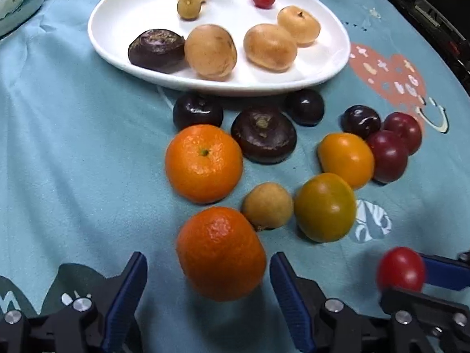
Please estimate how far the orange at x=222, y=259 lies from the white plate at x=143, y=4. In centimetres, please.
Around 28.2 cm.
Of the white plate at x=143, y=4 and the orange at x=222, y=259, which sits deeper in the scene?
The white plate.
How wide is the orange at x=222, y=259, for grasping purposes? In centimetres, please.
Around 3.8 cm.
